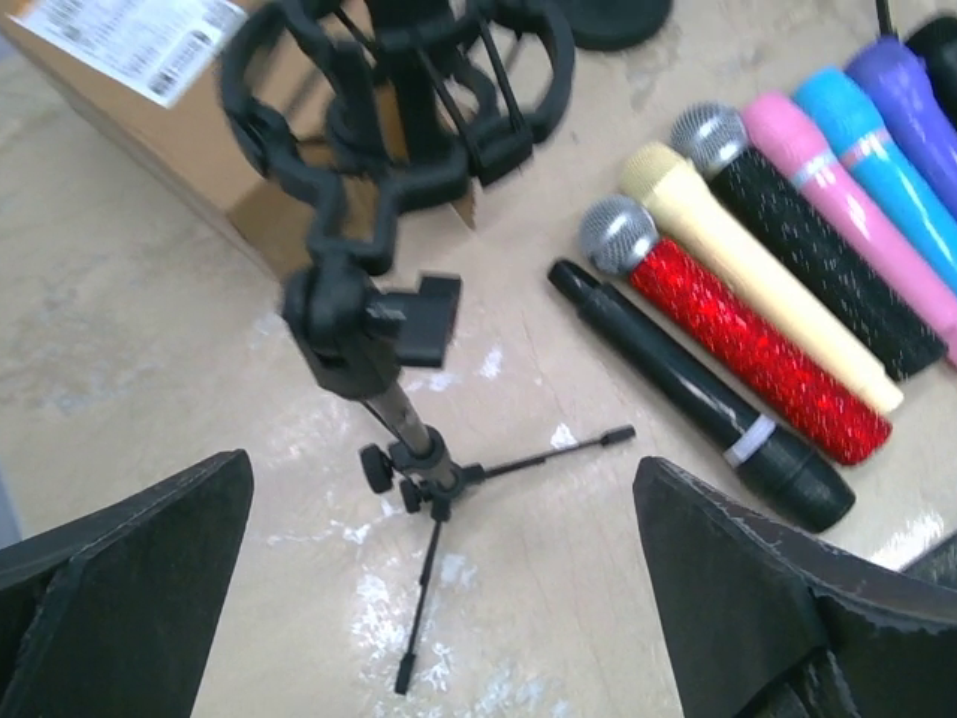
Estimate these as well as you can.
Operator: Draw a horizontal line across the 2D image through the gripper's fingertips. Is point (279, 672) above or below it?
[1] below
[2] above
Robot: 1
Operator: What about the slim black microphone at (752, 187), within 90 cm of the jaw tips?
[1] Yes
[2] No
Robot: 1
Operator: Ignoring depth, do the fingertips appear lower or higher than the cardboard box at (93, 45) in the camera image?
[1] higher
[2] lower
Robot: 2
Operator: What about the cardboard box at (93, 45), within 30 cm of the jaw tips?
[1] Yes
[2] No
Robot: 2
